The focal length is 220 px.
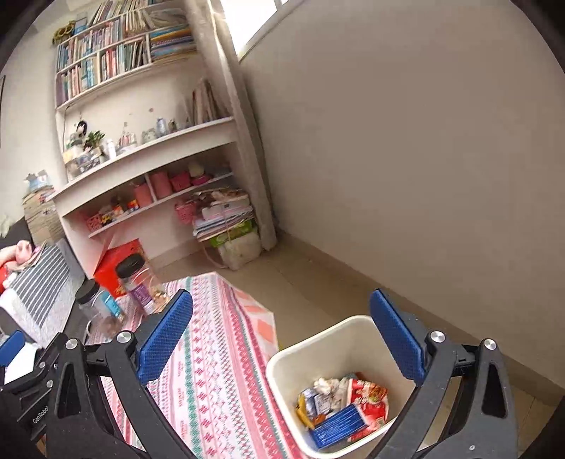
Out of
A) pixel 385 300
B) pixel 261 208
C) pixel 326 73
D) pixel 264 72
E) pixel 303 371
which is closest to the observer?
pixel 385 300

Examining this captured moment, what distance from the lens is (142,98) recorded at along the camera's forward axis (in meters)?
0.97

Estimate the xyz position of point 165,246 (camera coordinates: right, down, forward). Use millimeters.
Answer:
(-784, 109, 1305)

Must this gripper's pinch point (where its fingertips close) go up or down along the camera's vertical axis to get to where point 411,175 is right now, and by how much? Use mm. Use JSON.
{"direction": "up", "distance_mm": 170}

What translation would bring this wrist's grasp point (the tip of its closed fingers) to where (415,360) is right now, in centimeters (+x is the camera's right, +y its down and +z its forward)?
(4.7, 1.1, -7.2)

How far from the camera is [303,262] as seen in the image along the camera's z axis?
105.3cm

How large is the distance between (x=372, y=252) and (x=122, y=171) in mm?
1043

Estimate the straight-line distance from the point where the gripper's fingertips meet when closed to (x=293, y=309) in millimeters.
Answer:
715

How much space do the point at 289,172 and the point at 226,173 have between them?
1.509ft

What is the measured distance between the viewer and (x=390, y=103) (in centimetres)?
40.6

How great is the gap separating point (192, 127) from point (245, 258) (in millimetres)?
699

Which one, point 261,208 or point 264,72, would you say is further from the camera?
point 261,208

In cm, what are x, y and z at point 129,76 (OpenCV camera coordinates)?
(-90.9, -91.3, 79.1)

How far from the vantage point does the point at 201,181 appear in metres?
1.14

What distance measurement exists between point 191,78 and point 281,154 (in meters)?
0.88

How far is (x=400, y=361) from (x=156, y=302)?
59.8cm

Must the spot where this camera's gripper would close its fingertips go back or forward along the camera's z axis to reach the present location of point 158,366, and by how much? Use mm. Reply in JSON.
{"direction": "back", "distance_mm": 65}

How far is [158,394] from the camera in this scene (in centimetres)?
27.8

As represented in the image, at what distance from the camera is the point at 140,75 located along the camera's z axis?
85.3 centimetres

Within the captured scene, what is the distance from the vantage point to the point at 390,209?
54.8 centimetres

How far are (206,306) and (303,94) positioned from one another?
28.60 inches

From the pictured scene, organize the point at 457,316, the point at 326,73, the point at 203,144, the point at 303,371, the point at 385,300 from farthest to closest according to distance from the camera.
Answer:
the point at 203,144, the point at 326,73, the point at 457,316, the point at 303,371, the point at 385,300

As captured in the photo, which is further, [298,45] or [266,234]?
[266,234]

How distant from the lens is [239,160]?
1.05 meters

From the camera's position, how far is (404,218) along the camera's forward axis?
0.51 m

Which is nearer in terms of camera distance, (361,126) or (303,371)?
(303,371)

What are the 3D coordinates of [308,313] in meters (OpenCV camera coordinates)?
(0.094, 0.303, 0.756)
